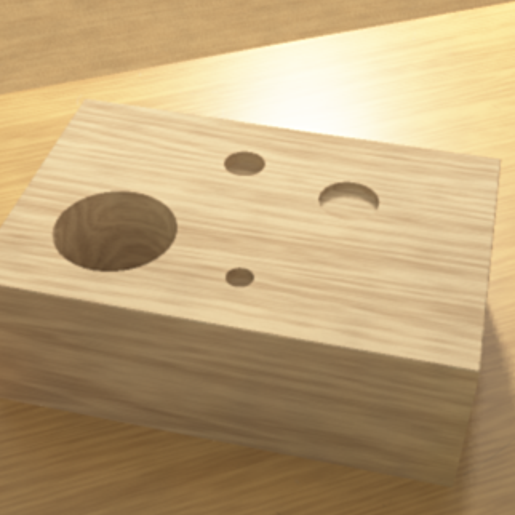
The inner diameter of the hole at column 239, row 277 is 1.0 cm.
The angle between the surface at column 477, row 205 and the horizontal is 0°.
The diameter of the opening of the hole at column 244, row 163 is 1.6 cm.
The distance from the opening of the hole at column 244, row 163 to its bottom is 0.5 cm.
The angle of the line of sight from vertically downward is 48°.
